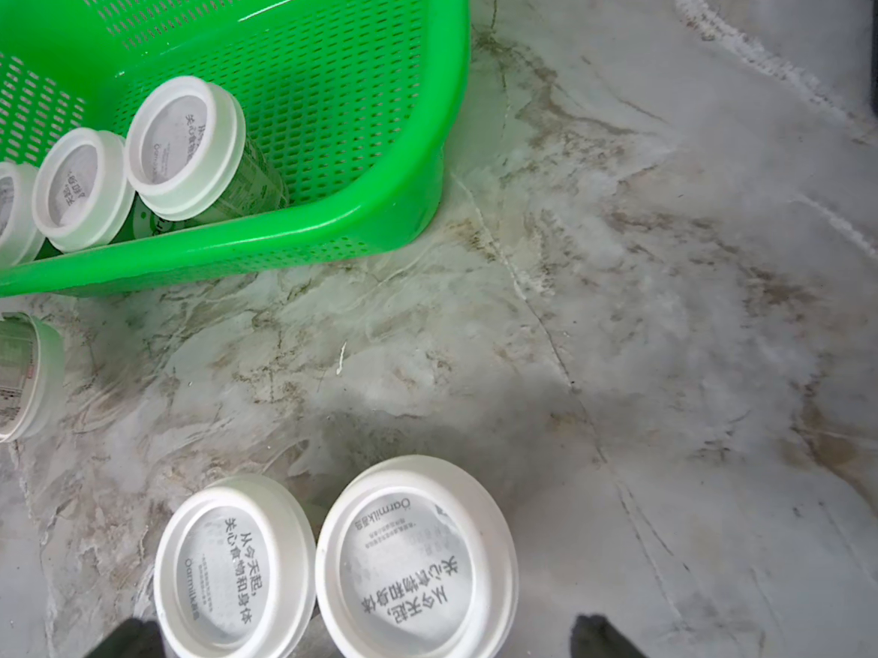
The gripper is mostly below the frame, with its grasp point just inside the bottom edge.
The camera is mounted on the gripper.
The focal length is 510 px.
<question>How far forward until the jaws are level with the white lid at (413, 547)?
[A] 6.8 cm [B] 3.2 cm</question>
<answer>A</answer>
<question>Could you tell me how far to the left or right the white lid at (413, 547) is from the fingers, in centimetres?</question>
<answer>right: 1.6 cm</answer>
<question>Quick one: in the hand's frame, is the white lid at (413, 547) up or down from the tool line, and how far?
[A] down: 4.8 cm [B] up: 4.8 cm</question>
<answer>A</answer>
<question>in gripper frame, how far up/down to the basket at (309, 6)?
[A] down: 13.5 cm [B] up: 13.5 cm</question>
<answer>B</answer>
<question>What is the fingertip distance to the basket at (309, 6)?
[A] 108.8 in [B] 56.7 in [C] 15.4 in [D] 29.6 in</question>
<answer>C</answer>
